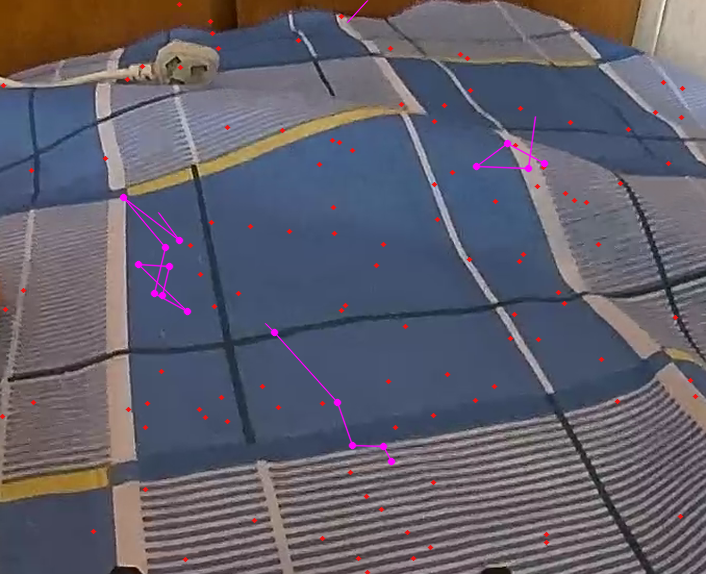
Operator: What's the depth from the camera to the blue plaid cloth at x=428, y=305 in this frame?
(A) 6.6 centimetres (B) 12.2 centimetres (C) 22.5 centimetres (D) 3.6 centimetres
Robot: C
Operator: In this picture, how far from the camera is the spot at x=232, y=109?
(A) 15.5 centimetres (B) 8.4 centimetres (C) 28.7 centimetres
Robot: C
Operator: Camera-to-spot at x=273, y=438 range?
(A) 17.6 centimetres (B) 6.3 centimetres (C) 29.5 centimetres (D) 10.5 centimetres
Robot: A
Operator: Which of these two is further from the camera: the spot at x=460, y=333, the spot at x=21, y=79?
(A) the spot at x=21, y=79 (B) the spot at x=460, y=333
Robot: A
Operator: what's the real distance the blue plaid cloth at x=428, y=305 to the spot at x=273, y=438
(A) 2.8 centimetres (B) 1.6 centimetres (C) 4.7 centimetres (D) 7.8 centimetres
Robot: D
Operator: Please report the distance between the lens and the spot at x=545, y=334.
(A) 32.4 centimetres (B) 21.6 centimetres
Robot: B
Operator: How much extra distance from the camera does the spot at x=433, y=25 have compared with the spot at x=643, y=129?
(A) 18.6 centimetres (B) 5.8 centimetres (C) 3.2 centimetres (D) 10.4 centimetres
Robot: D
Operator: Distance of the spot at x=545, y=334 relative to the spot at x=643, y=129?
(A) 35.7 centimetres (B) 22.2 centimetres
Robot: B
